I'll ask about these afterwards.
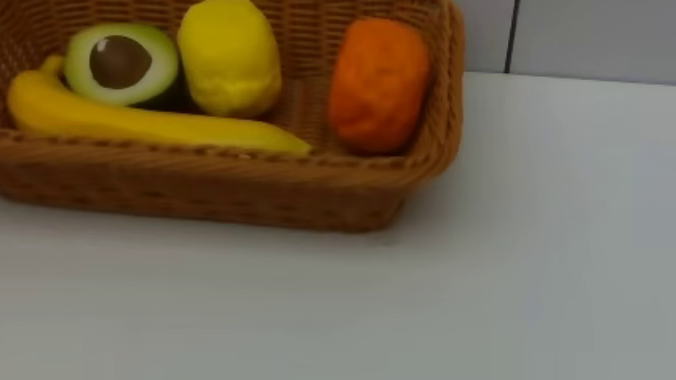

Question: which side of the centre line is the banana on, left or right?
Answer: Left.

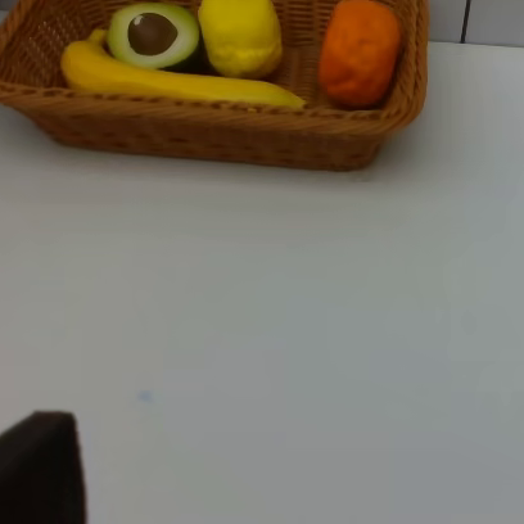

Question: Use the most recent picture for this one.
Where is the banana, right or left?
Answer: Left.

